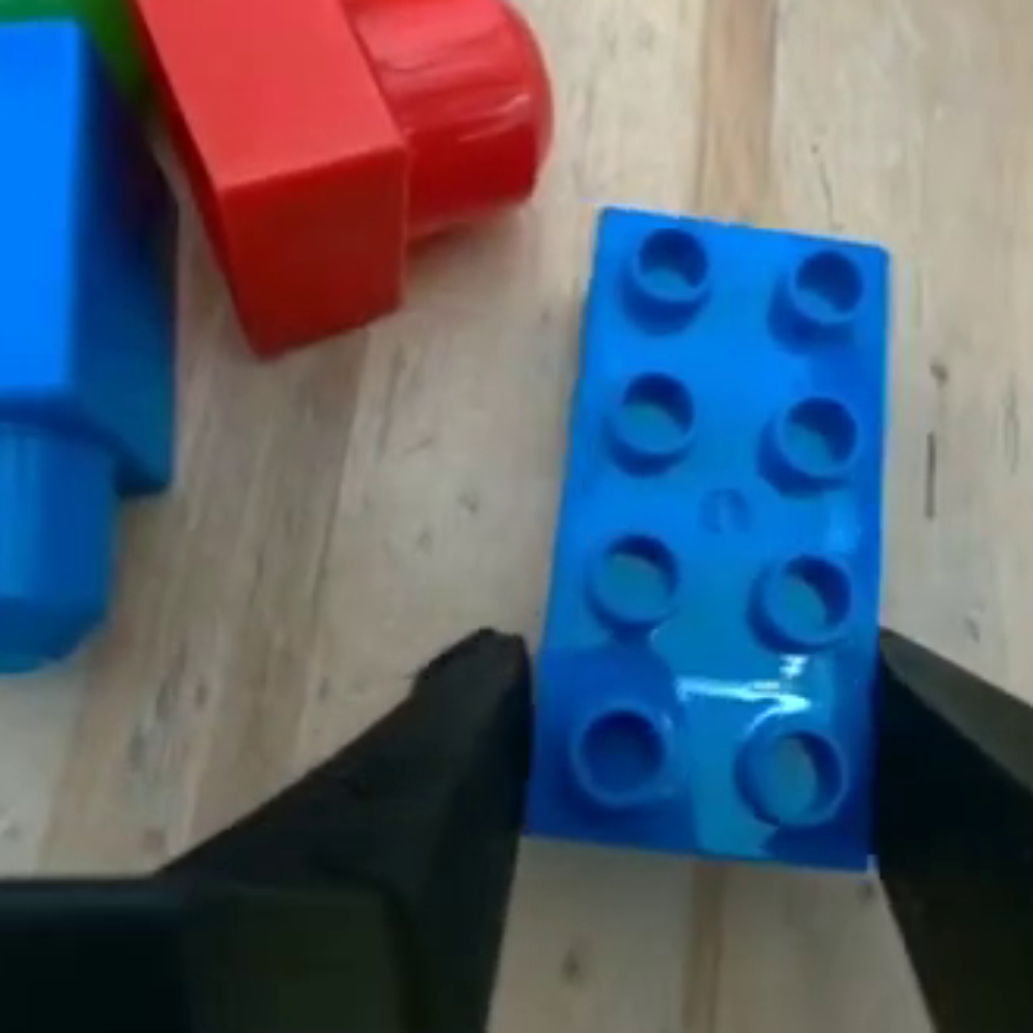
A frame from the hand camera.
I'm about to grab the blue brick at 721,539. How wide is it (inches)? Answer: roughly 1.2in
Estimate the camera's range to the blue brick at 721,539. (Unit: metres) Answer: roughly 0.099m
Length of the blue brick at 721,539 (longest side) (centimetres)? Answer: roughly 6.3cm
